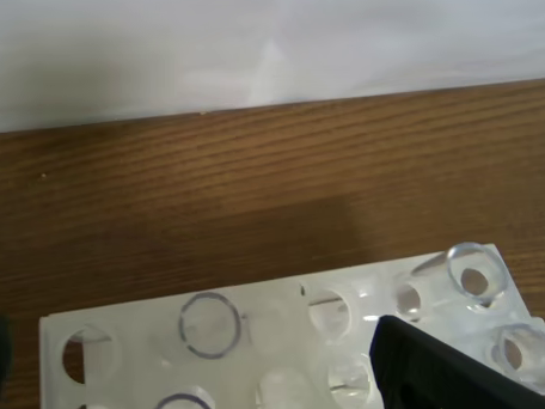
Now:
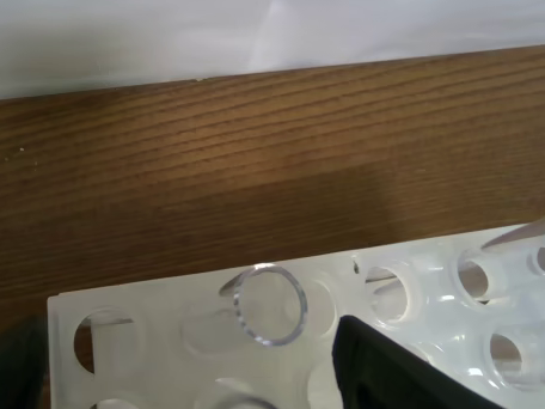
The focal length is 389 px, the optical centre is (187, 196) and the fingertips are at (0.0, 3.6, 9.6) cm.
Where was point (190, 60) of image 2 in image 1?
[193, 96]
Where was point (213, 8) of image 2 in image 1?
[214, 53]
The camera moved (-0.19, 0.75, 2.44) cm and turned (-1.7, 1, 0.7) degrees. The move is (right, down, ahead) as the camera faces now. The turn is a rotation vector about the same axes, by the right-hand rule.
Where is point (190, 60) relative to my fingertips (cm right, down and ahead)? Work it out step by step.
Match in image 1: (193, 96)
Lens distortion: small
Without the rotation = (193, 96) rotated by (1.7, -1, -0.7) degrees = (185, 84)
Shift in y = 84 - 60 = 24 px
Pixels from centre = 84 - 196 = -112 px
Depth = (focal length · move down - pixels from centre · move ahead) / shift = (389 · 0.75 - (-112) · 2.44) / 24 = (291.75 - (-273.28)) / 24 = 565.03 / 24 = 23.5 cm
Right of the camera = (x - centre x) · depth / focal length = (190 - 187) · 23.5 / 389 = 0.2 cm
Down from the camera = (y - centre y) · depth / focal length = (60 - 196) · 23.5 / 389 = -8.2 cm
Offset = (right, down, depth) - fingertips = (0.2, -8.2, 23.5) - (0.0, 3.6, 9.6) = (0.2, -11.8, 13.9) cm
Between the fingers? no
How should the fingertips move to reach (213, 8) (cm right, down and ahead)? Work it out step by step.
Match in image 1: (214, 53)
Lens distortion: small
Without the rotation = (214, 53) rotated by (1.7, -1, -0.7) degrees = (206, 40)
Shift in y = 40 - 8 = 32 px
Pixels from centre = 40 - 196 = -156 px
Depth = (focal length · move down - pixels from centre · move ahead) / shift = (389 · 0.75 - (-156) · 2.44) / 32 = (291.75 - (-380.64)) / 32 = 672.39 / 32 = 21.0 cm
Right of the camera = (x - centre x) · depth / focal length = (213 - 187) · 21.0 / 389 = 1.4 cm
Down from the camera = (y - centre y) · depth / focal length = (8 - 196) · 21.0 / 389 = -10.1 cm
Offset = (right, down, depth) - fingertips = (1.4, -10.1, 21.0) - (0.0, 3.6, 9.6) = (1.4, -13.7, 11.4) cm
Between the fingers? no
